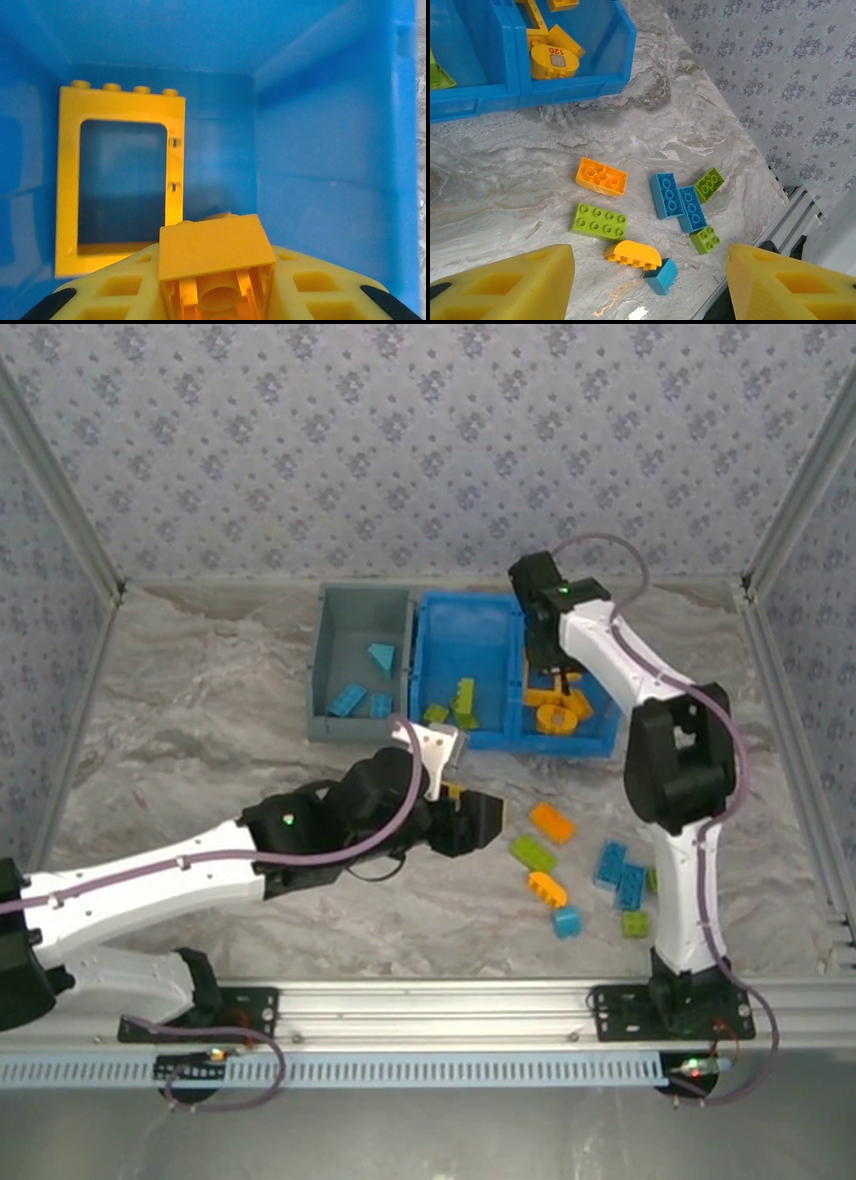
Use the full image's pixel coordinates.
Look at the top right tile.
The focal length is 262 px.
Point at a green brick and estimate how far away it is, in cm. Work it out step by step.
Location: (598, 221)
Endpoints: (573, 216), (626, 230)
Size in pixels = sqrt((626 - 573)**2 + (230 - 216)**2) = 55 px
Real size ~ 6.6 cm
Distance = focal length * real size / size in pixels = 262 * 6.6 / 55 = 31.4 cm
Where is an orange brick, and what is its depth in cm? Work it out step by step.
Location: (602, 176)
Endpoints: (577, 169), (626, 187)
Size in pixels = sqrt((626 - 577)**2 + (187 - 169)**2) = 52 px
Real size ~ 6.5 cm
Distance = focal length * real size / size in pixels = 262 * 6.5 / 52 = 32.8 cm
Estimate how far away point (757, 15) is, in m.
0.55
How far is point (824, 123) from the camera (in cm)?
53.1
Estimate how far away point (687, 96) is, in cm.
52.0
